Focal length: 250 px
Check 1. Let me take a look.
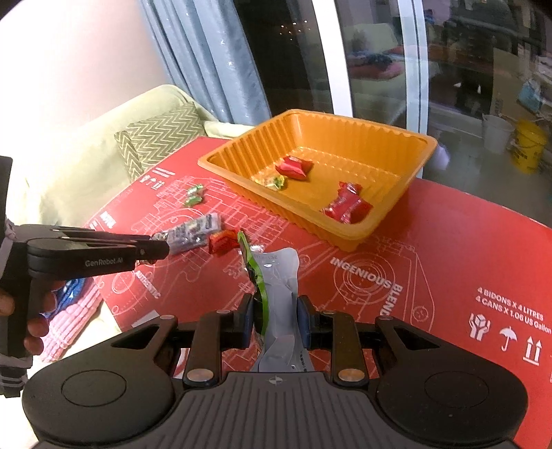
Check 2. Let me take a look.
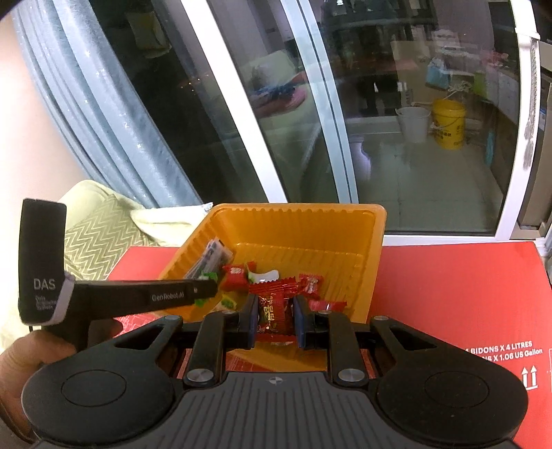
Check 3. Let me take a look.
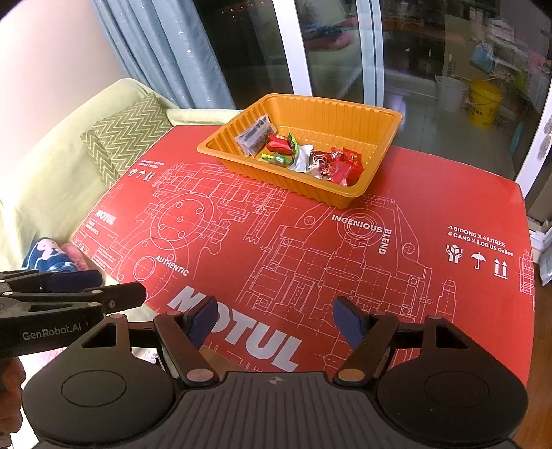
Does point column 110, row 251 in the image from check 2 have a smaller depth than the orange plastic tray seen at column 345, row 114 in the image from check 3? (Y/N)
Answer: N
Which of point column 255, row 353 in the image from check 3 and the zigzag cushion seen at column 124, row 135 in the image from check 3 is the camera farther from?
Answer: the zigzag cushion seen at column 124, row 135 in the image from check 3
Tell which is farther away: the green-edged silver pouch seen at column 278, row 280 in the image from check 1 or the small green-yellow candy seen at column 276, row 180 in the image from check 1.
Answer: the small green-yellow candy
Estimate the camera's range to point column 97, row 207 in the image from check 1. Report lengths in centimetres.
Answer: 100.9 centimetres
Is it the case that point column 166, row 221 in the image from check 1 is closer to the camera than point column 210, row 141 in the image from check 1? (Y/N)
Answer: Y
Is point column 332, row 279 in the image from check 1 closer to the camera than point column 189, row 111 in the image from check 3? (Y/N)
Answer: Y
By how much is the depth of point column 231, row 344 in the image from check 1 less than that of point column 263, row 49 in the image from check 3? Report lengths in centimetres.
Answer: 104.5 centimetres
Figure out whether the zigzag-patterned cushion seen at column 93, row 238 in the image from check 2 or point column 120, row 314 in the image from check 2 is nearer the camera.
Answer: point column 120, row 314 in the image from check 2
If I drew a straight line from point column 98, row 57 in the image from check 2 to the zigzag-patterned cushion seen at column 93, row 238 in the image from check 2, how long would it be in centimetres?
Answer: 74.5 centimetres
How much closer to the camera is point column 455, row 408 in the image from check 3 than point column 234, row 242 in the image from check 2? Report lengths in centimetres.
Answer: 39.1 centimetres
